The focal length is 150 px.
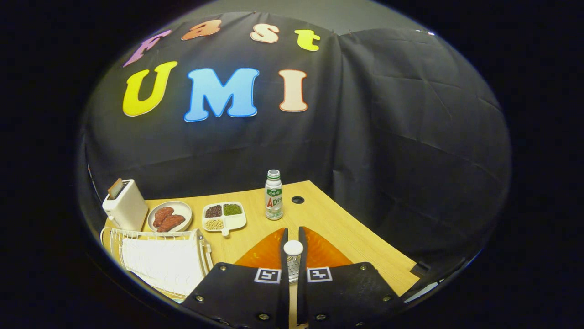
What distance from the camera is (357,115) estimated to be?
0.798m

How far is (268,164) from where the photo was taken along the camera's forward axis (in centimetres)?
83.4

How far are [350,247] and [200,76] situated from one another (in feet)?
3.245

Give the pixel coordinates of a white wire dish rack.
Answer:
(160, 258)

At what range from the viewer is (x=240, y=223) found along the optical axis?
439 millimetres

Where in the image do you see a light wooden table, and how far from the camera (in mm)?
[337, 228], 469 mm

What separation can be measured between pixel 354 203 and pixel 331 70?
3.426 ft

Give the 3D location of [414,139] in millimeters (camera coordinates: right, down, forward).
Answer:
(597, -176, 558)

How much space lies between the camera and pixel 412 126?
0.550 metres

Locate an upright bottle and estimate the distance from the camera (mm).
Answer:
(273, 195), 446 mm

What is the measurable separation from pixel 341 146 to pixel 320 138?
152 millimetres

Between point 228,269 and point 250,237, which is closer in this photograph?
point 228,269

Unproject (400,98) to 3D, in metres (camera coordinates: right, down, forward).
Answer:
(0.550, -0.433, 0.553)

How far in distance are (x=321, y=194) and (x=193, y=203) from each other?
59.2cm

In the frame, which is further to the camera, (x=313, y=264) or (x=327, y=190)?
(x=327, y=190)

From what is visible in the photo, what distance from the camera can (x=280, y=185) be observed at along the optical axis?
17.77 inches

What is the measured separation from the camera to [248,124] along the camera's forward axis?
696 millimetres

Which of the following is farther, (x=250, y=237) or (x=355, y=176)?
(x=355, y=176)

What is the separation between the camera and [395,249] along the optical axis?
1.087ft

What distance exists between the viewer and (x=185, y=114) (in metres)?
0.497

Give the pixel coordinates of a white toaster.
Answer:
[124,206]
